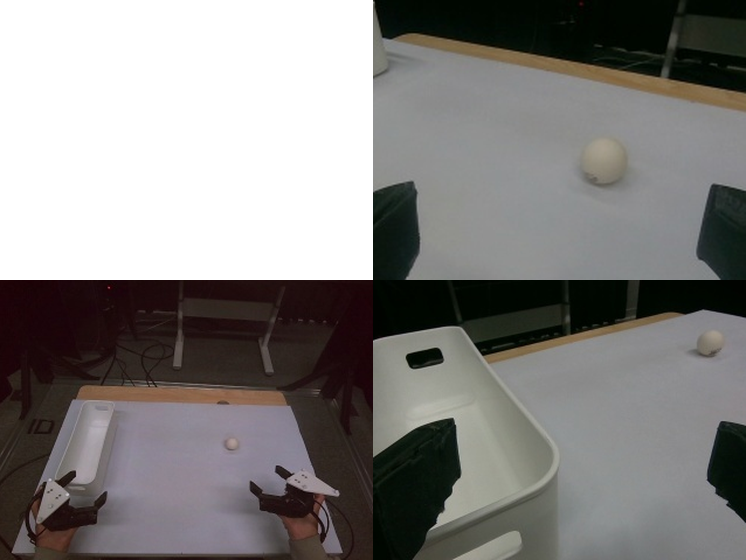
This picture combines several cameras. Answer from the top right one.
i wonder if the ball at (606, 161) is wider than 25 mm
yes
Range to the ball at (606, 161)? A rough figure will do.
I'd estimate 270 mm.
